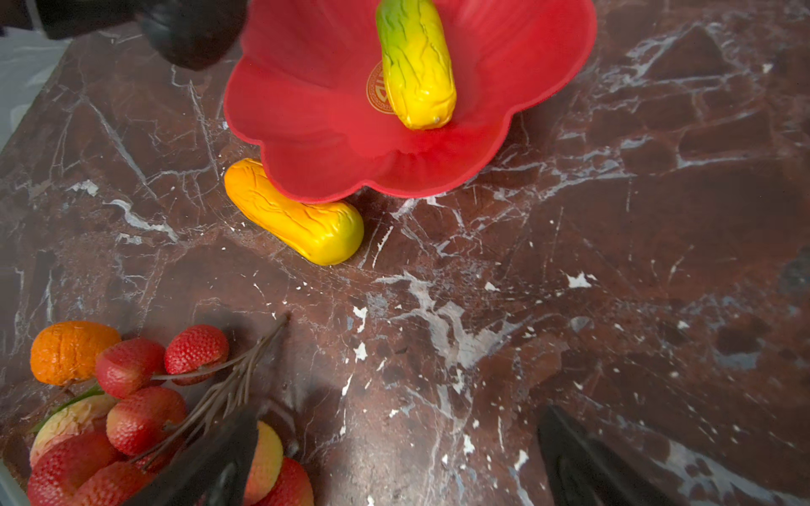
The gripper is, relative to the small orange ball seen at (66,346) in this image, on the right.
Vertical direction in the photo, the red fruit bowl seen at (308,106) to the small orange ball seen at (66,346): down.
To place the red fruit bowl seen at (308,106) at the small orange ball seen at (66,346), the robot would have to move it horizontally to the left in the image.
